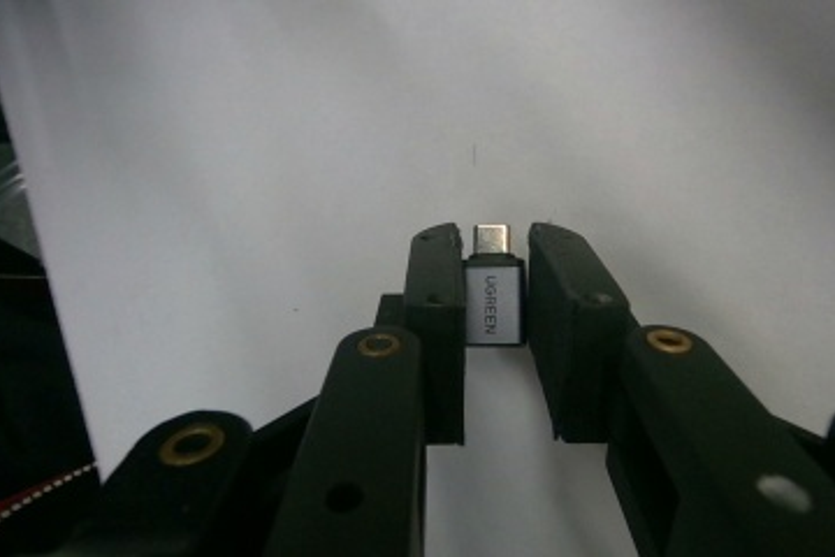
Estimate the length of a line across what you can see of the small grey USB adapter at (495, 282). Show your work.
Actual size ≈ 2.4 cm
Edges: (495, 226), (495, 344)
Apparent size = 344 − 226 = 118 px
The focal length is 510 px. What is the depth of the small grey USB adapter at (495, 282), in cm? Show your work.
Depth = focal length × actual size / apparent size = 510 × 2.4 / 118 = 10.4 cm
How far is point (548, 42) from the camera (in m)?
0.135
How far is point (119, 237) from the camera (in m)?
0.154
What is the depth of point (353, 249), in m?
0.133
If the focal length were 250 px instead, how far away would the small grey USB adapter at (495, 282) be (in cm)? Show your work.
Depth = focal length × actual size / apparent size = 250 × 2.4 / 118 = 5.1 cm
